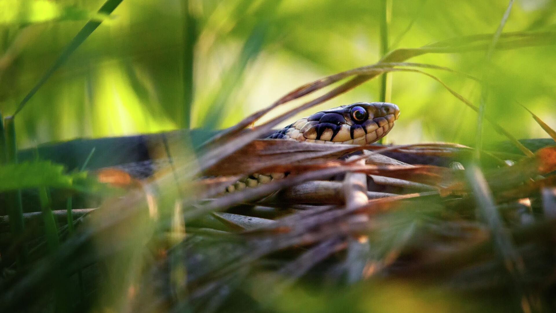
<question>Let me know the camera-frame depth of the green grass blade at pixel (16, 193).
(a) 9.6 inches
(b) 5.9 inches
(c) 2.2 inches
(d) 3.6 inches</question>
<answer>(b)</answer>
